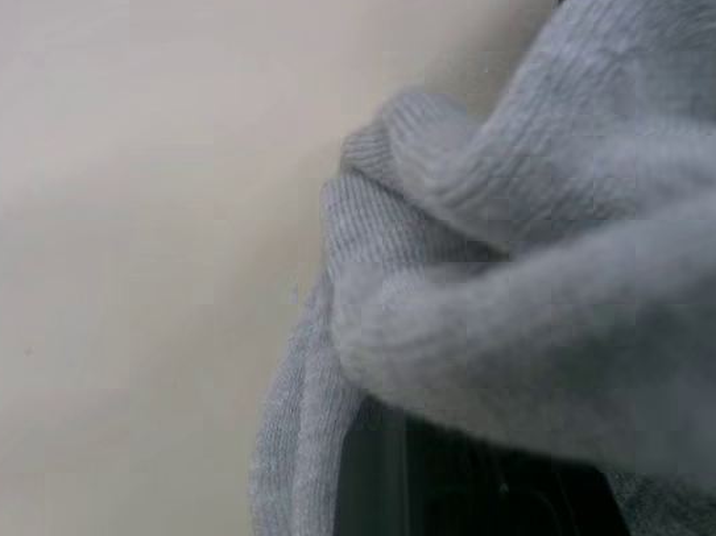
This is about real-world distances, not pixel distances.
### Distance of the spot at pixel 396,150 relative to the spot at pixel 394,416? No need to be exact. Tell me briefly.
I get 36 millimetres.

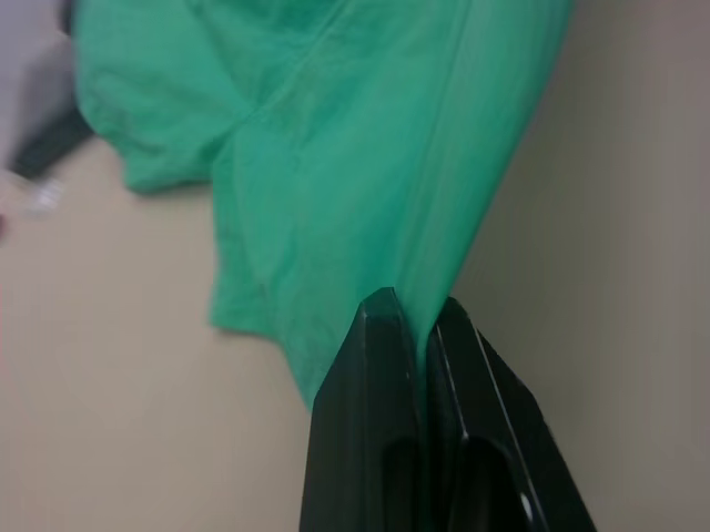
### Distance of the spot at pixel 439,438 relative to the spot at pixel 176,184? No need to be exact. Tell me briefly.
I get 220 millimetres.

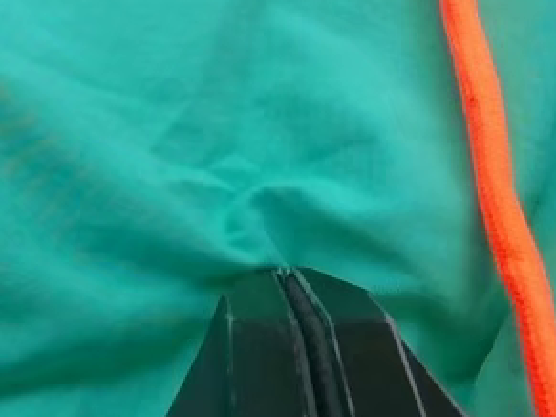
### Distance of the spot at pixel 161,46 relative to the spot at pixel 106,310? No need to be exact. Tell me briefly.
I get 39 millimetres.

